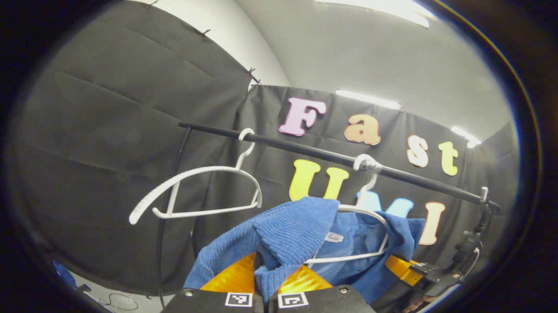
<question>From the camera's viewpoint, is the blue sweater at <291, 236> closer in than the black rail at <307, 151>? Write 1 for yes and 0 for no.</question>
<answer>1</answer>
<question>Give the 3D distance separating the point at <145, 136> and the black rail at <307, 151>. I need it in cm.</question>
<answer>The point at <145, 136> and the black rail at <307, 151> are 78.6 cm apart.</answer>
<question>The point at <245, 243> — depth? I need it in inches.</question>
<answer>The estimated depth of the point at <245, 243> from the camera is 6.4 in.</answer>
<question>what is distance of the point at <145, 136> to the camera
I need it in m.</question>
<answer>The estimated depth of the point at <145, 136> from the camera is 0.635 m.</answer>
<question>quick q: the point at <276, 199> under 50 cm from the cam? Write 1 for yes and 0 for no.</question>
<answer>0</answer>
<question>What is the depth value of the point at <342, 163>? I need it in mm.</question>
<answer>Relative to the camera, the point at <342, 163> sits at a depth of 268 mm.</answer>
